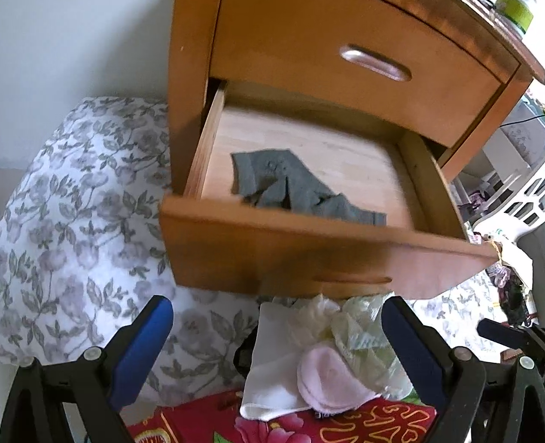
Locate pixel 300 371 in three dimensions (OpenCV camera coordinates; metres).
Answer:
(0.026, 0.139, 0.216)

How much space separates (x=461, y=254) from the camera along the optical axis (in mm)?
223

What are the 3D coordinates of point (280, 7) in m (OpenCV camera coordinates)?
(0.007, -0.214, 0.200)

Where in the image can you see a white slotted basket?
(543, 187)

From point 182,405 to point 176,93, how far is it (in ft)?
1.343

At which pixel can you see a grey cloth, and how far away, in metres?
[298,187], 0.296 metres

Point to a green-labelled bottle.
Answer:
(515, 5)

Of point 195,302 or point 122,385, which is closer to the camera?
point 122,385

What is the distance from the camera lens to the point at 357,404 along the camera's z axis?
196mm

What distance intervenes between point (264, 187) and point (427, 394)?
26.3cm

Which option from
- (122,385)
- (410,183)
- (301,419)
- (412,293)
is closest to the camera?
(122,385)

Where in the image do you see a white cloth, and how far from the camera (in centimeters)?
[272,364], 24.2 centimeters

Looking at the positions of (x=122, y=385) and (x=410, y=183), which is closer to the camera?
(x=122, y=385)

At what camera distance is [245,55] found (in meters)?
0.248

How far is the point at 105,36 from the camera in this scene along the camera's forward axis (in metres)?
0.460

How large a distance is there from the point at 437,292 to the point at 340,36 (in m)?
0.360

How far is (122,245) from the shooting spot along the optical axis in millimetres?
401

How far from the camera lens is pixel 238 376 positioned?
1.115 feet

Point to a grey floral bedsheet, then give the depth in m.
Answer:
(75, 230), 0.387 m

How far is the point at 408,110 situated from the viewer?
0.967 feet

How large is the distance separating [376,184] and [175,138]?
0.306 meters

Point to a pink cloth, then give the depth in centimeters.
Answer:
(328,377), 21.3 centimeters

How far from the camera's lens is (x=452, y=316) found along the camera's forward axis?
481mm
